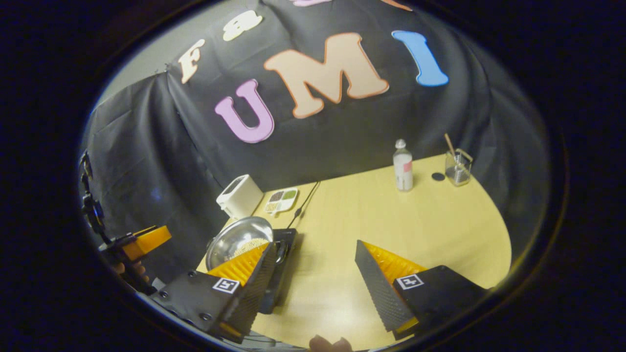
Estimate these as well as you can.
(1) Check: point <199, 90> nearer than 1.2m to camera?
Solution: Yes.
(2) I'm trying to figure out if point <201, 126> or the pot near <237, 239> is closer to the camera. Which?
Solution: The pot near <237, 239>.
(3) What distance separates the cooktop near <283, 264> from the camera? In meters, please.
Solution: Approximately 0.365m.
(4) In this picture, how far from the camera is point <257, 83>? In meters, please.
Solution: Approximately 0.456m.
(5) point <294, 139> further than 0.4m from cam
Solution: Yes.
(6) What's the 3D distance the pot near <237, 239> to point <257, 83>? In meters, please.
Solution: Approximately 0.619m.
